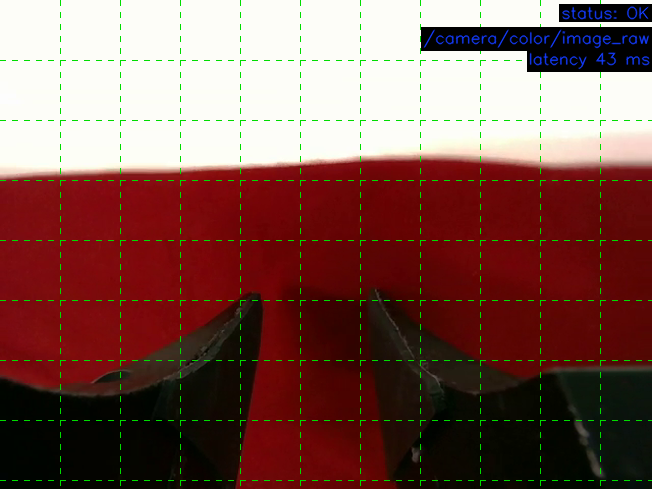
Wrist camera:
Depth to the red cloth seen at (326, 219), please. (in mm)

152 mm

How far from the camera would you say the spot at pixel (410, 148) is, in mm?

143 mm

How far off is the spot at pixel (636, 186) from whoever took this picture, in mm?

122 mm

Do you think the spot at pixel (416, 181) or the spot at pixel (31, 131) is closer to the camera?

the spot at pixel (416, 181)

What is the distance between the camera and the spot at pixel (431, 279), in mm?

143 mm

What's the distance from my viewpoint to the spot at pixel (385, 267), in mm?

147 mm

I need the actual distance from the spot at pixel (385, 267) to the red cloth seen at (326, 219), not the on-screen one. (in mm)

28 mm

